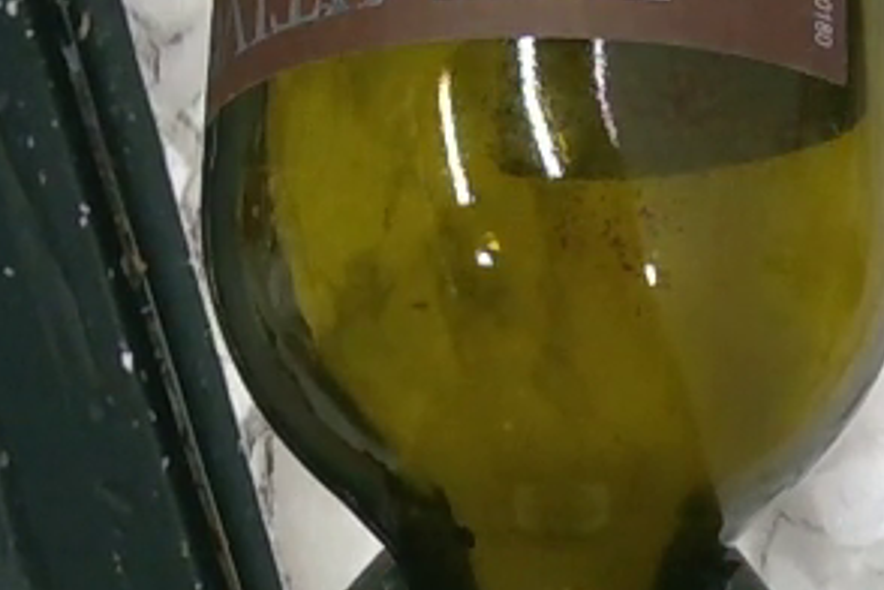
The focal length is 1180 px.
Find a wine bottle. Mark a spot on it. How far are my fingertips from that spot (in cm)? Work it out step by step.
Where the fingertips would meet: pixel (576, 564), depth ≈ 14.9 cm
Wine bottle: pixel (563, 182), depth ≈ 9.3 cm
Ahead = object depth - fingertip depth = 9.3 - 14.9 = -5.6 cm
Right of the fingertips ≈ 0.1 cm
Down from the fingertips ≈ -3.7 cm
Total distance = √(ahead² + right² + down²) = √((-5.6)² + 0.1² + (-3.7)²) = 6.7 cm
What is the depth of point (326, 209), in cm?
9.9
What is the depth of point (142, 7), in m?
0.275
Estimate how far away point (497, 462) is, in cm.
10.3
